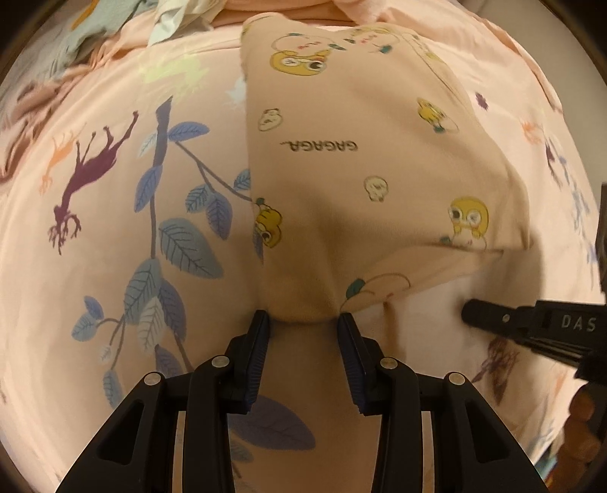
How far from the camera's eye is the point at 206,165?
0.15 m

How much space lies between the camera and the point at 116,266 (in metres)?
0.14

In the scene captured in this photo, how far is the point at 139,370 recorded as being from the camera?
13.1 cm
